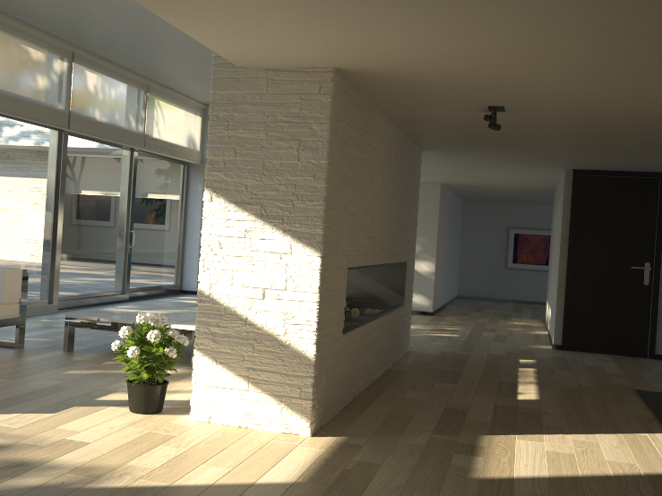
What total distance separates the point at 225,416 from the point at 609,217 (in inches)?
225

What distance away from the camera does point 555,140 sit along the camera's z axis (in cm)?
649

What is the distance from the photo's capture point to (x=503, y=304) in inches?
593

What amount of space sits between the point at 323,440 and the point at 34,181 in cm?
557

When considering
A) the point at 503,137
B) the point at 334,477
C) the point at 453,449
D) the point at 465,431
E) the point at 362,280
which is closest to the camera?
the point at 334,477

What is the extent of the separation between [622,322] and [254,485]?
6.29 m

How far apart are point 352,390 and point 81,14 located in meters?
4.69

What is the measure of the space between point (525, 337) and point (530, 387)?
363cm

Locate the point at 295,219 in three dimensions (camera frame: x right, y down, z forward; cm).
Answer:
(-19, -15, 422)

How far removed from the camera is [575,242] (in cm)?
872

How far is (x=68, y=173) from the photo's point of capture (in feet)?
30.2

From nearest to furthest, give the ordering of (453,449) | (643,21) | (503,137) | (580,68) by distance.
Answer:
1. (643,21)
2. (580,68)
3. (453,449)
4. (503,137)

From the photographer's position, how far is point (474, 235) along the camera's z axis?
16074 millimetres

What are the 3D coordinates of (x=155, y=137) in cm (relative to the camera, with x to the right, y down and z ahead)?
(-246, -155, 1098)

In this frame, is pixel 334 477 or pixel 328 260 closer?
pixel 334 477

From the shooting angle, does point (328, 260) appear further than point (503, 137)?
No

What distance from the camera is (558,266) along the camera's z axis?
8.81 metres

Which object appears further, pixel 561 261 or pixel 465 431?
pixel 561 261

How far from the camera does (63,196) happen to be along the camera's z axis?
8.89m

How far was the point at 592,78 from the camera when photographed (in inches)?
162

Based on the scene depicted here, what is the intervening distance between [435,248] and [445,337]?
274 cm

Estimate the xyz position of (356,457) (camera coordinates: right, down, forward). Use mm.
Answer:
(120, 1017, 3887)

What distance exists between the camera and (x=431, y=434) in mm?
4468
